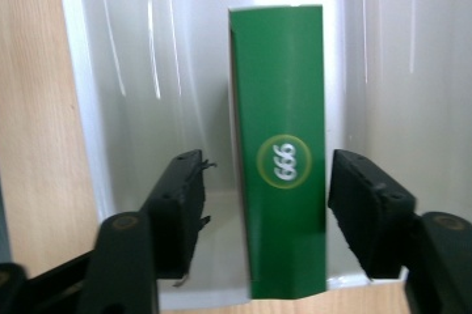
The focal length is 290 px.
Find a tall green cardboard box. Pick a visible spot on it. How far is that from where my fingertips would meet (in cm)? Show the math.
Where the fingertips would meet: pixel (267, 173), depth ≈ 11.2 cm
Tall green cardboard box: pixel (277, 33), depth ≈ 8.7 cm
Forward = object depth − fingertip depth = 8.7 − 11.2 = -2.5 cm
Right of the fingertips ≈ 0.1 cm
Down from the fingertips ≈ -4.4 cm
Total distance = √(forward² + right² + down²) = √((-2.5)² + 0.1² + (-4.4)²) = 5.1 cm
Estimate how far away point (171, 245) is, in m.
0.07
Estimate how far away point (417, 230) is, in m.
0.07
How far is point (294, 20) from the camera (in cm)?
8.6
